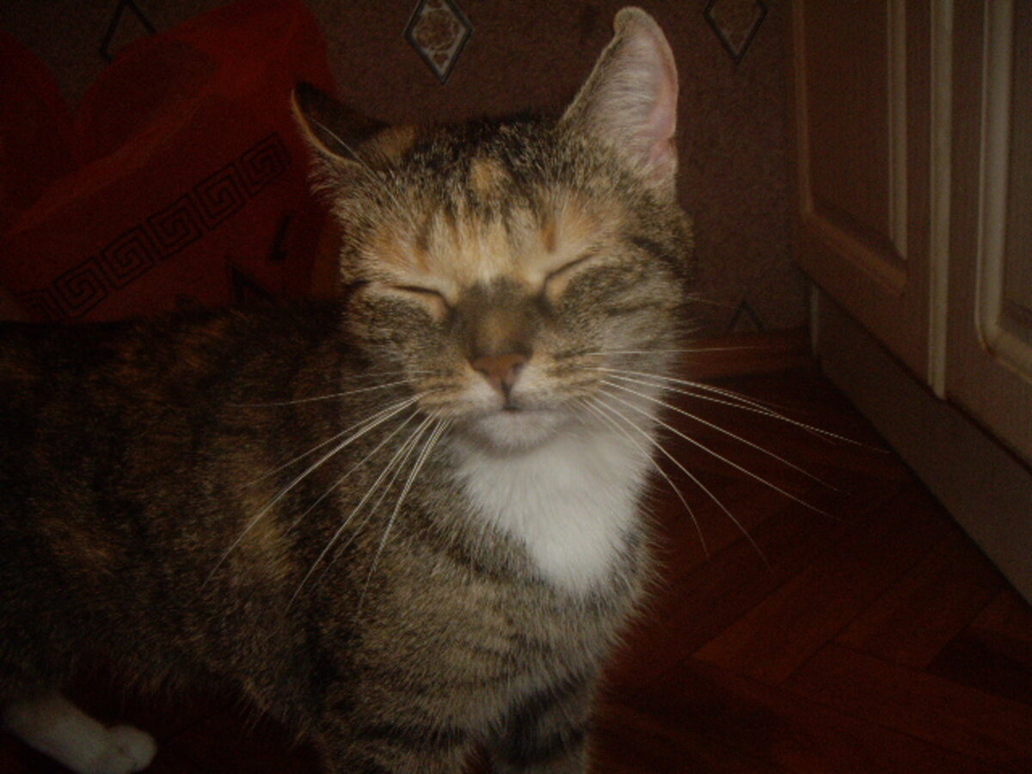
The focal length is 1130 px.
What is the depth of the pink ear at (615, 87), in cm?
37.7
